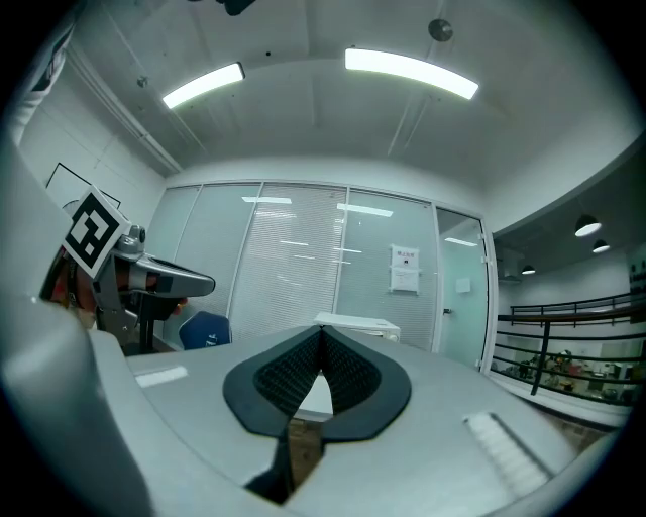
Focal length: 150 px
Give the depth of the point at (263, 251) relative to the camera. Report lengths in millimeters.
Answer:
Depth: 1547 millimeters.
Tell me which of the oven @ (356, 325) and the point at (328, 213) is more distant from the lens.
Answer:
Looks like the point at (328, 213).
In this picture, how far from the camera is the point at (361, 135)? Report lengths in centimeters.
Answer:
Close to 188.9 centimeters.
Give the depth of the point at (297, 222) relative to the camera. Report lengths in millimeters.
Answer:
I'd estimate 1619 millimeters.
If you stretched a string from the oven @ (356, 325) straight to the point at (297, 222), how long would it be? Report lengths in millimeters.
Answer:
~1258 millimeters
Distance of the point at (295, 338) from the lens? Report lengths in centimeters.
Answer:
Approximately 8.9 centimeters.
